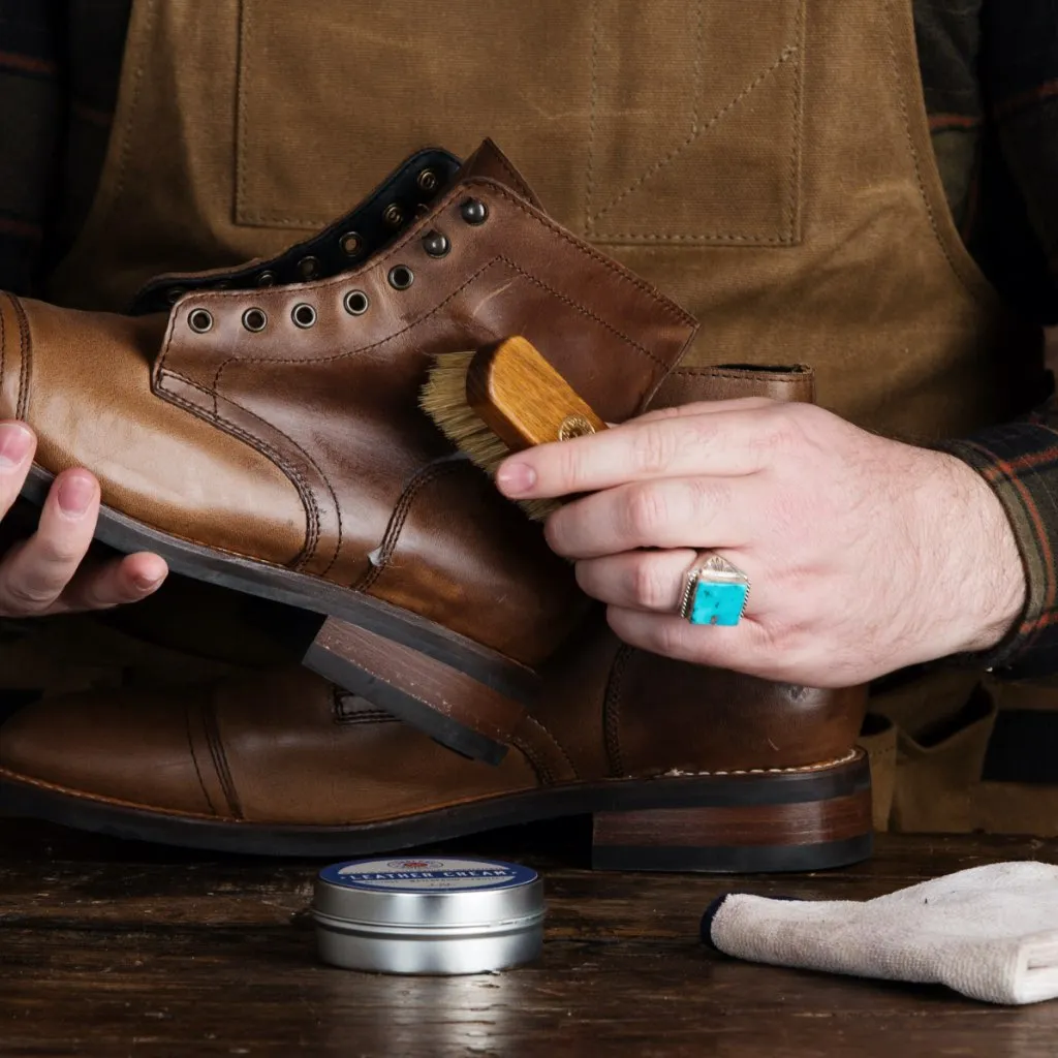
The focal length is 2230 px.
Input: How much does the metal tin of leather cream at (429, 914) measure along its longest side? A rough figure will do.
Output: ~0.08 meters
